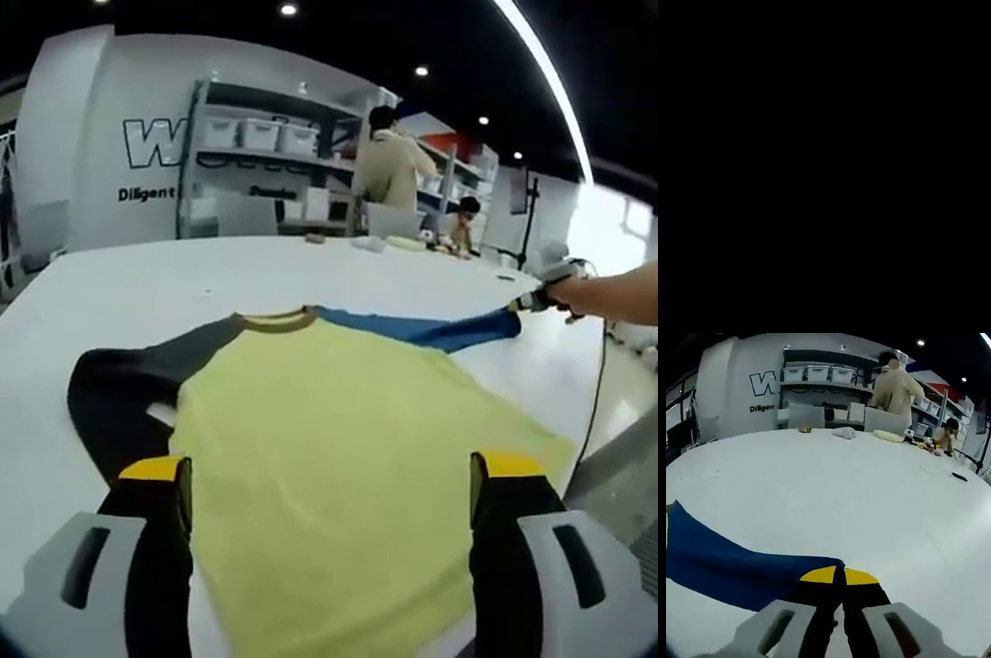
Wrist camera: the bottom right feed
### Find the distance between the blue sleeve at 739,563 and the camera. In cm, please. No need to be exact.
13 cm

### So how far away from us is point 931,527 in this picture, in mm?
227 mm

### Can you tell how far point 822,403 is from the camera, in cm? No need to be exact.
213 cm

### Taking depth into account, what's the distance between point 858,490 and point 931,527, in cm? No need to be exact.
18 cm

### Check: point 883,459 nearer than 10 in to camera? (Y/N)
N

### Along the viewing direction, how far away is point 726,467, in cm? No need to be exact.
38 cm

